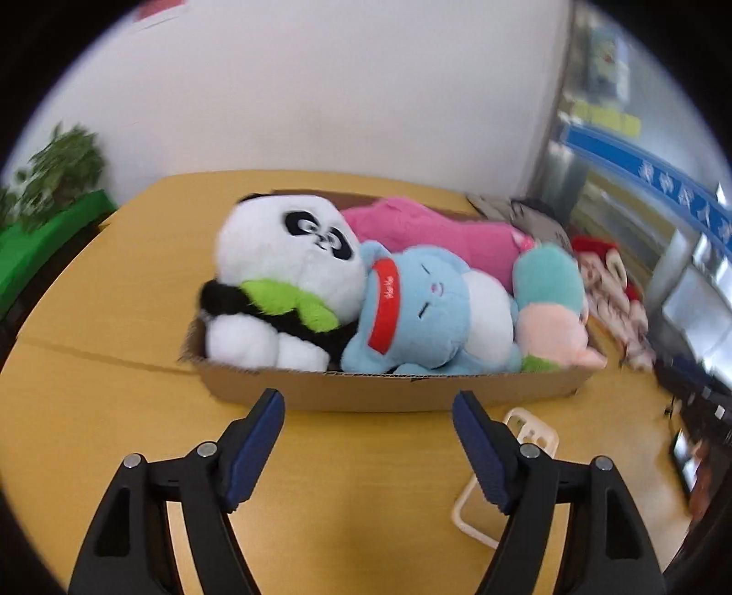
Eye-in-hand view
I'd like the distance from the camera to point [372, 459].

Measured from the camera, point [372, 459] is 22.7 cm away.

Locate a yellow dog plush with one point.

I'd need a view that shows the yellow dog plush, and this one doesn't.

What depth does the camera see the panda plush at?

Along the camera's viewing axis, the panda plush is 21.7 cm out.

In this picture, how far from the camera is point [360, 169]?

From the lens, point [360, 169] is about 84.0 cm away.

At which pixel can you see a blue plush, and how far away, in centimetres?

[425, 316], 23.1 cm

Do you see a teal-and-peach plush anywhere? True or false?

True.

